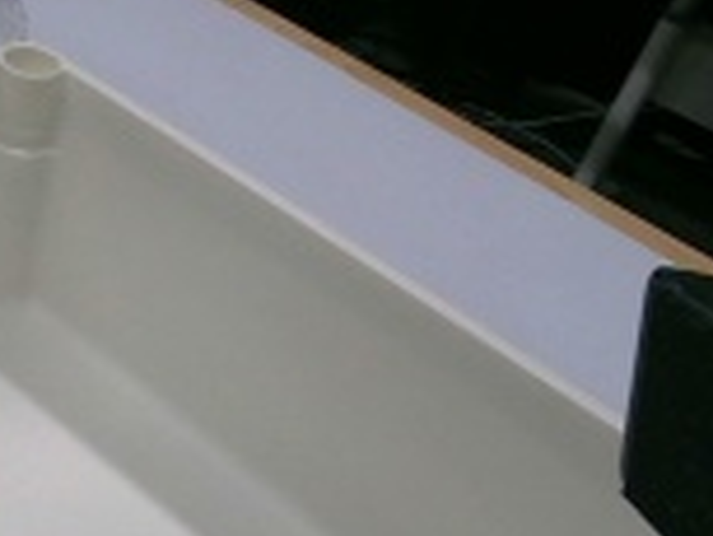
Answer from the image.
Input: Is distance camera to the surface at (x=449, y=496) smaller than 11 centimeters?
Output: nope
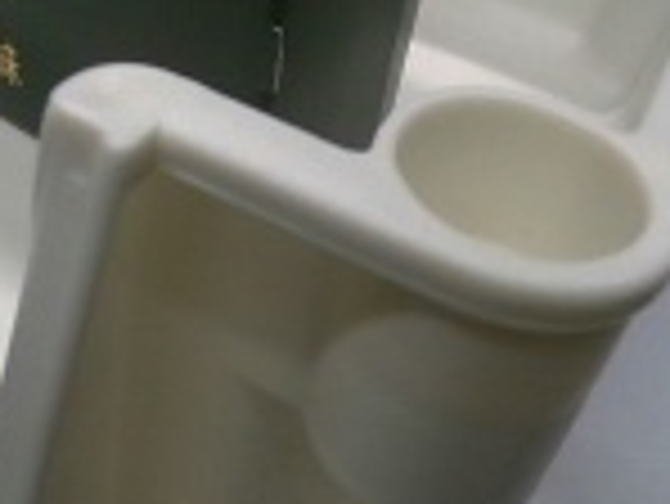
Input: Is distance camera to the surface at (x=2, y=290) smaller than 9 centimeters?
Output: nope
